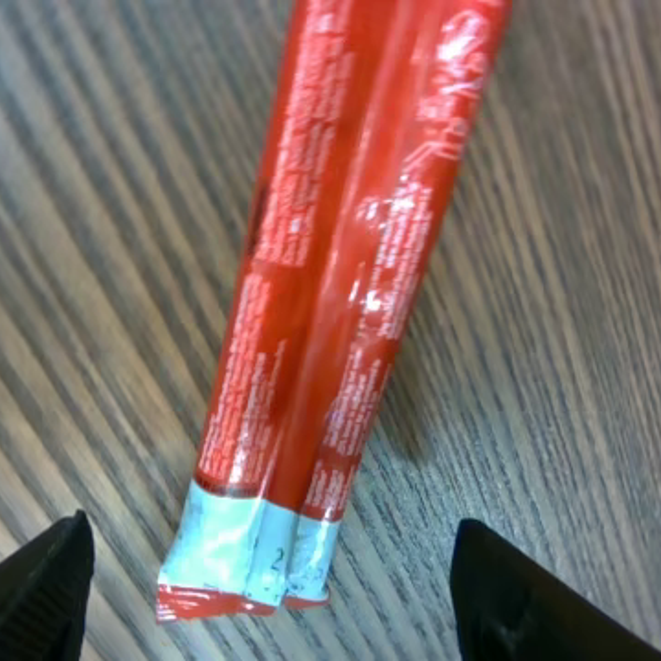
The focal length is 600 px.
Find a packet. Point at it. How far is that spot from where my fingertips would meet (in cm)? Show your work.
Where the fingertips would meet: pixel (270, 548), depth ≈ 9.5 cm
Packet: pixel (390, 57), depth ≈ 7.9 cm
Ahead = object depth − fingertip depth = 7.9 − 9.5 = -1.6 cm
Right of the fingertips ≈ 1.6 cm
Down from the fingertips ≈ -7.1 cm
Straight-line distance = √(ahead² + right² + down²) = √((-1.6)² + 1.6² + (-7.1)²) = 7.5 cm
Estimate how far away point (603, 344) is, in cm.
10.0
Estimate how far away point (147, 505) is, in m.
0.12
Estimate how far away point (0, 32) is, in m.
0.09
